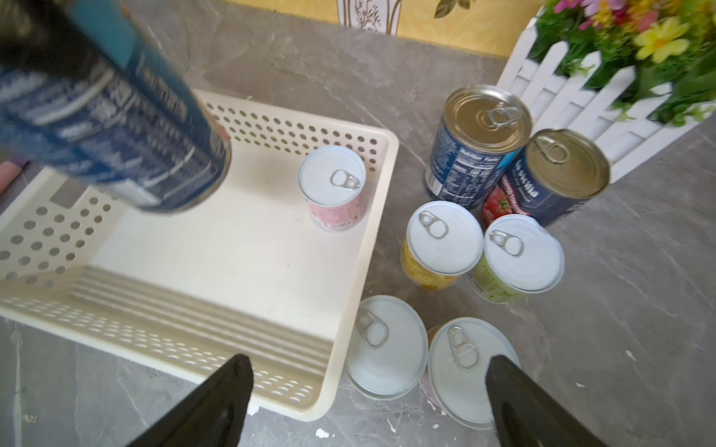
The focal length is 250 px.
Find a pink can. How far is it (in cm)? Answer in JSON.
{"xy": [332, 171], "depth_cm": 28.2}
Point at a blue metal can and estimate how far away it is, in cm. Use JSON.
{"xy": [486, 123], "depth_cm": 24.5}
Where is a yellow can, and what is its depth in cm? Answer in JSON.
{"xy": [441, 250], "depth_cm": 24.5}
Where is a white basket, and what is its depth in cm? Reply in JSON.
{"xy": [214, 281], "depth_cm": 29.2}
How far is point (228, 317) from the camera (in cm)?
27.7
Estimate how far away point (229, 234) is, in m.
0.315
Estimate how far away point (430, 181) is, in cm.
31.7
